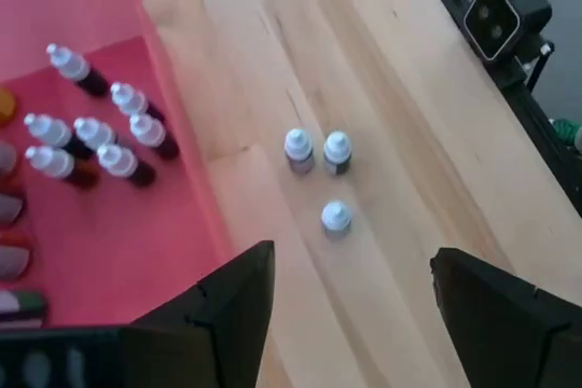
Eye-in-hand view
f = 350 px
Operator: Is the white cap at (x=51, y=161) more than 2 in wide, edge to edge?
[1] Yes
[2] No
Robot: [2]
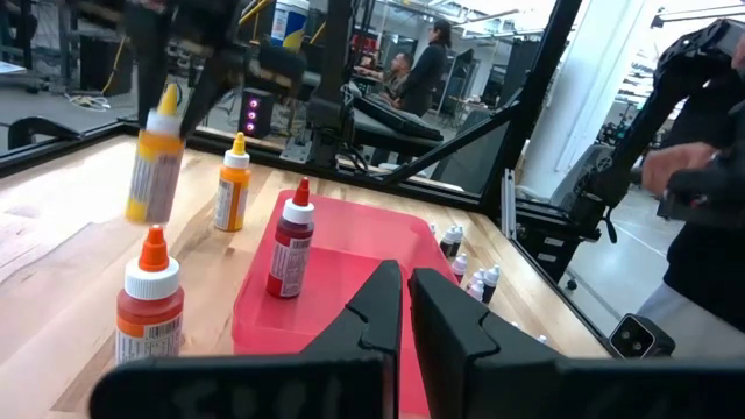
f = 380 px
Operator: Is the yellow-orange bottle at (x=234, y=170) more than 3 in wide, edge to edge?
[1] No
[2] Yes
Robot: [1]
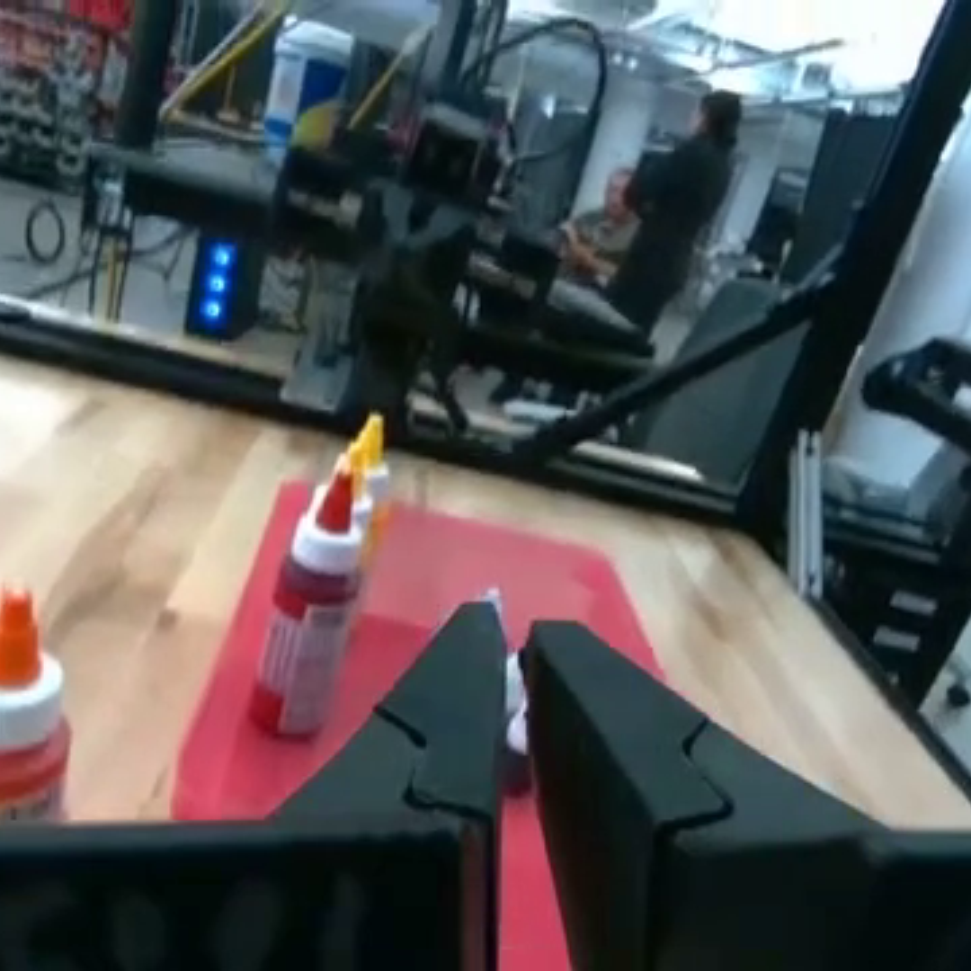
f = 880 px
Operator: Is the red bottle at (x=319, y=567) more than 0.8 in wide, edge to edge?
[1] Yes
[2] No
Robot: [1]
